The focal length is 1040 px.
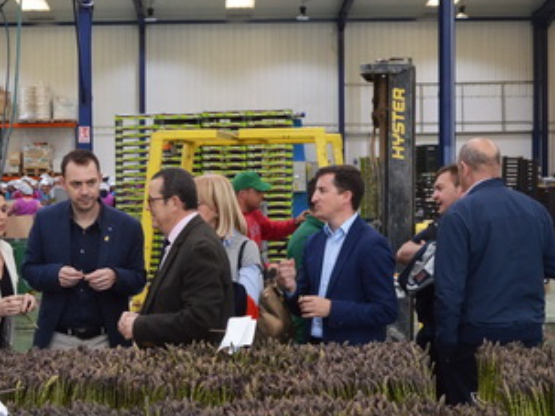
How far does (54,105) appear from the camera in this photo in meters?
19.7

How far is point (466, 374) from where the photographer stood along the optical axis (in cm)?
441

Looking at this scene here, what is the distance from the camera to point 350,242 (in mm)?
4387

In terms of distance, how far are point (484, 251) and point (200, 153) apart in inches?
176

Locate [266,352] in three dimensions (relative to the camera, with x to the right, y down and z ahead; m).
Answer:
(-0.03, 0.44, 3.12)

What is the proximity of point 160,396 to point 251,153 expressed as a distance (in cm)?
564

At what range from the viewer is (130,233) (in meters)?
4.42

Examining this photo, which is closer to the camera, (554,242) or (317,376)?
(317,376)

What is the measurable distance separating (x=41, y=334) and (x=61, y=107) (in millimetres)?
16057

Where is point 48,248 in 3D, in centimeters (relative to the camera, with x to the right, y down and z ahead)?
(-98, 17, 437)

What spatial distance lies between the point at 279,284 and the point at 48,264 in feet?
3.63

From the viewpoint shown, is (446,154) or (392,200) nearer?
(392,200)

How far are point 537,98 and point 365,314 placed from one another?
19.4 meters

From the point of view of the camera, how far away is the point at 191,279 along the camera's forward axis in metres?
3.89

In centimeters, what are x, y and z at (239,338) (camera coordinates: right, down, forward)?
(-12, 40, 315)

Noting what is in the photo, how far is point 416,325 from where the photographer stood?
8.55 metres

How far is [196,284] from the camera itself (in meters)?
3.88

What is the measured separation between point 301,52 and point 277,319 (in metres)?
17.6

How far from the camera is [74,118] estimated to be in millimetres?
19758

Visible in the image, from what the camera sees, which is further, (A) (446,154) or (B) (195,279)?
(A) (446,154)

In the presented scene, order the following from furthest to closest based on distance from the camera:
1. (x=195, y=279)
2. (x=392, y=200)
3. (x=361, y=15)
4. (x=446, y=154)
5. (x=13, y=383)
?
1. (x=361, y=15)
2. (x=446, y=154)
3. (x=392, y=200)
4. (x=195, y=279)
5. (x=13, y=383)

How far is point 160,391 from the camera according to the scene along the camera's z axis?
278 centimetres

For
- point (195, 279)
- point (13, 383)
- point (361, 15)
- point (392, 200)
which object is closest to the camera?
point (13, 383)
